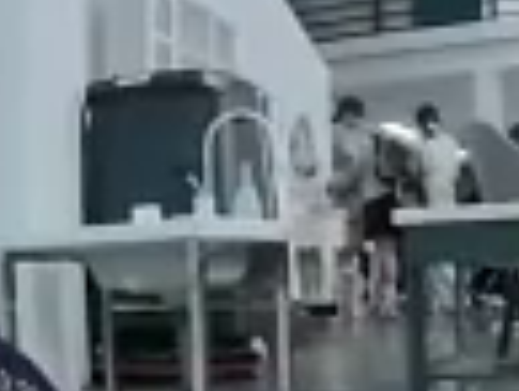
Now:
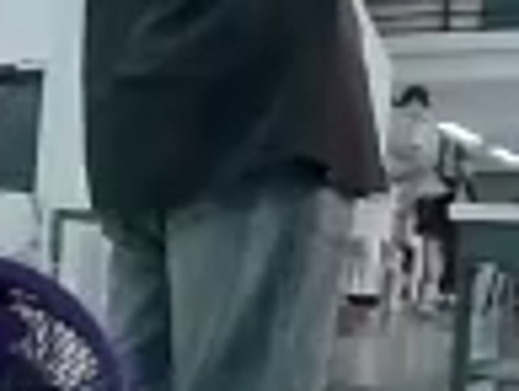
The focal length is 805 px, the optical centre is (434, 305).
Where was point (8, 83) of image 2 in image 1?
out of view
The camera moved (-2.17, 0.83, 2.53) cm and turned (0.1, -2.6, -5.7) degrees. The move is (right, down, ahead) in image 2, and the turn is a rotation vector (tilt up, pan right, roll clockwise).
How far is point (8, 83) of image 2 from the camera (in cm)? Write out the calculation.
Match in image 1: out of view, so can't triangulate
Estimated depth ≈ 277.3 cm
